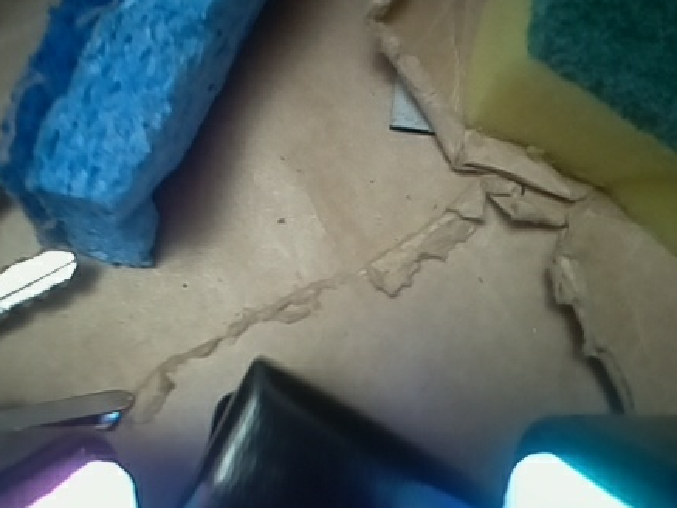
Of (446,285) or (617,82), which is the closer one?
(617,82)

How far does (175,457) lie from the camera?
0.08 meters

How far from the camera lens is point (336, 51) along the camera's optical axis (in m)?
0.10

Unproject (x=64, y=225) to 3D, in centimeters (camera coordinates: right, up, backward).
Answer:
(-4.1, 0.4, -7.3)

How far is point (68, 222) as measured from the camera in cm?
7.1

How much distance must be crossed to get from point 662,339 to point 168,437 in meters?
0.09

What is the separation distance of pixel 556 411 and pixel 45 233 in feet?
0.29

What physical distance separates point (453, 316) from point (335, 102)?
0.04 meters

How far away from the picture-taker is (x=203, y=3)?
70 millimetres

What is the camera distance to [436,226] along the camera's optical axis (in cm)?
9.1

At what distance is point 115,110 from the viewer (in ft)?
0.21

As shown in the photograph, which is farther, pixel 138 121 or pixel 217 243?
pixel 217 243

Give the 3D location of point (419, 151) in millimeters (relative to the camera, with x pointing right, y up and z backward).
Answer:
(15, 19, -96)

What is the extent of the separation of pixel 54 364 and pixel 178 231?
1.22 inches

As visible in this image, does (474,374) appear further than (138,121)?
Yes

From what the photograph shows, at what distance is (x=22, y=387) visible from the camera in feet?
0.26

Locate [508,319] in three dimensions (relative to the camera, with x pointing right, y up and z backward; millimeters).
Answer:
(29, -11, -89)

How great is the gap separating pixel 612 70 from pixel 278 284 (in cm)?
5.8

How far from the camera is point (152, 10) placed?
0.07 m

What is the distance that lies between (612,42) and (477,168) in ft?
0.10

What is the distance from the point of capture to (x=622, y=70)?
66 mm
